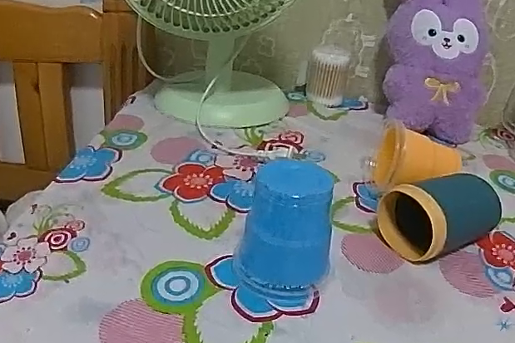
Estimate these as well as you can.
Input: With the camera looking straight north, which compass direction, west or east, leads from the purple plush toy toward the blue cup at [283, 252]?
A: west
B: east
Output: A
Input: After rotating the image 180 degrees, does the blue cup at [283, 252] appear to the left of the purple plush toy?
A: no
B: yes
Output: A
Input: Is it correct to say that the blue cup at [283, 252] sits farther from the camera than the purple plush toy?
A: no
B: yes
Output: A
Input: Towing the blue cup at [283, 252] and the purple plush toy away from the lens together, is the blue cup at [283, 252] the trailing one?
A: no
B: yes
Output: B
